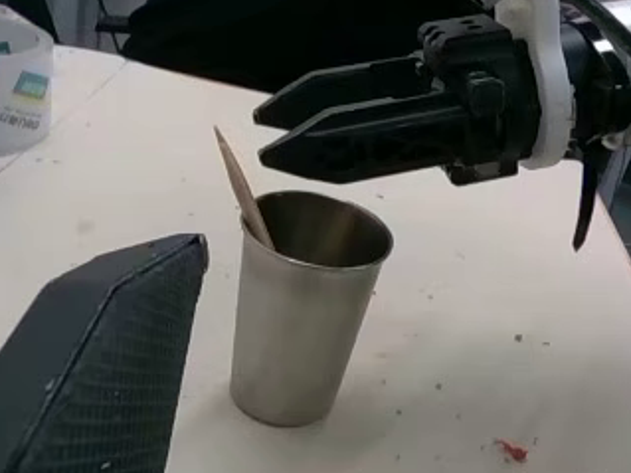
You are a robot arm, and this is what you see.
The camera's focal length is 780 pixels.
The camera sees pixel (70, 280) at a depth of 8.1 cm.
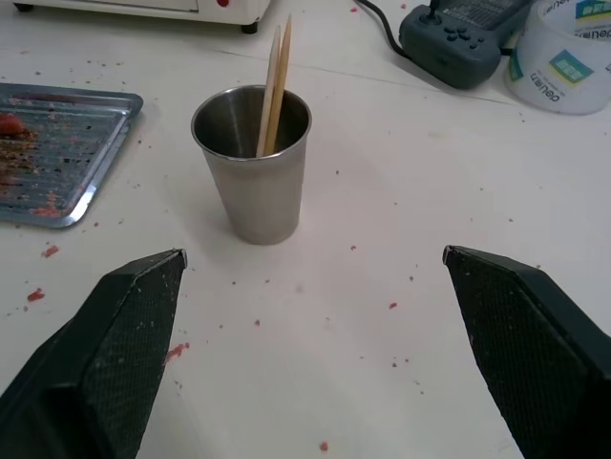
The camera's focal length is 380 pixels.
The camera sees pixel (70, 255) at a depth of 25.9 cm.
